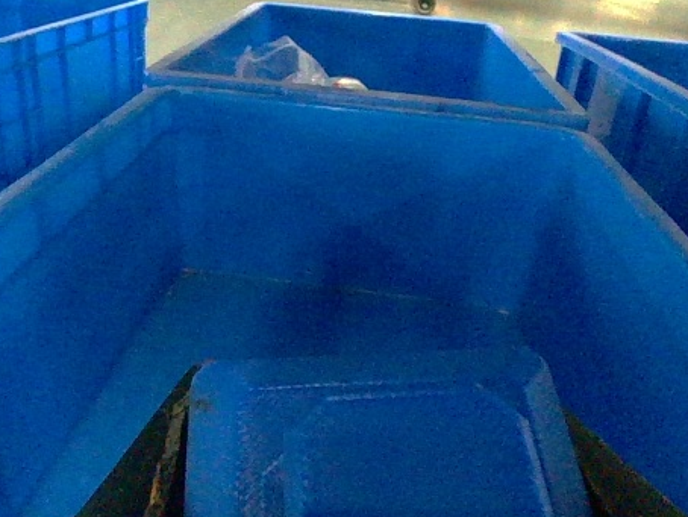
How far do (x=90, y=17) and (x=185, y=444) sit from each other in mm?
762

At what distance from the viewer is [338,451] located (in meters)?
0.068

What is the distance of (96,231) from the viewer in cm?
34.7

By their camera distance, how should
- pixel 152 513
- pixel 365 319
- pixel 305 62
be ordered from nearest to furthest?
1. pixel 152 513
2. pixel 365 319
3. pixel 305 62

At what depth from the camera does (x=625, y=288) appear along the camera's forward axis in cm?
32.9

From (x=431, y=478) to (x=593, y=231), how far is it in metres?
0.344

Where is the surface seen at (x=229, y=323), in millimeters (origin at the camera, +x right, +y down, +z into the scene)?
(-88, 50, 465)

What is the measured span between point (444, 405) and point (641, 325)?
269 mm

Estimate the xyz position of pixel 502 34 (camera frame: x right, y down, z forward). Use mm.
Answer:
(204, -291, 803)

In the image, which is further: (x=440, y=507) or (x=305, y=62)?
(x=305, y=62)

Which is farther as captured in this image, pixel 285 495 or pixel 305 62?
pixel 305 62

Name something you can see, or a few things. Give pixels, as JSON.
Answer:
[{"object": "empty blue bin", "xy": [338, 203]}]

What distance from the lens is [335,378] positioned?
7.2 cm

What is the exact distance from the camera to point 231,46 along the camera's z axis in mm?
687

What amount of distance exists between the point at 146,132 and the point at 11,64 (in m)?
0.262

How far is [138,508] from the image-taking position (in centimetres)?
6.4

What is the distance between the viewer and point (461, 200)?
0.473 m

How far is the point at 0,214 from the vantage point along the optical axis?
0.254 m
